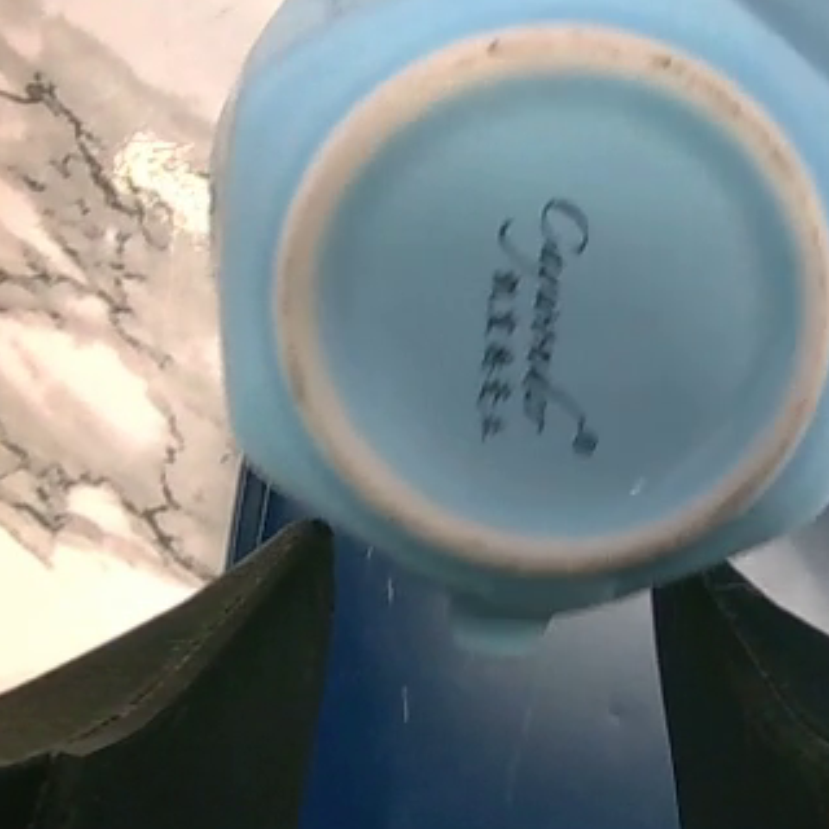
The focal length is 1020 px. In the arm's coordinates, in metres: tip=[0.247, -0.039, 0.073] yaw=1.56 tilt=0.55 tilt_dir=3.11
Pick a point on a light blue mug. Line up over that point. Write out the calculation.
Light blue mug: pixel (553, 283)
Spot straight below the gripper: (498, 422)
Error right in the picture ~ 0.008 m
Error up in the picture ~ 0.048 m
Picture right, in the arm's axes = (cos(yaw), sin(yaw)) = (cos(1.56), sin(1.56)) = (0.011, 1.000)
Picture up, in the arm's axes = (-sin(yaw), cos(yaw)) = (-1.000, 0.011)
Move = error right * picture right + error up * picture up = 0.008 * (0.011, 1.000) + 0.048 * (-1.000, 0.011) = (-0.048, 0.009) m
Goal = tip + move = (0.247, -0.039) + (-0.048, 0.009) = (0.199, -0.030) m
Distance to move = sqrt((-0.048)**2 + 0.009**2) = 0.049 m
Lined up before moving (within 0.02 m)? 0.049 >= 0.02, so no
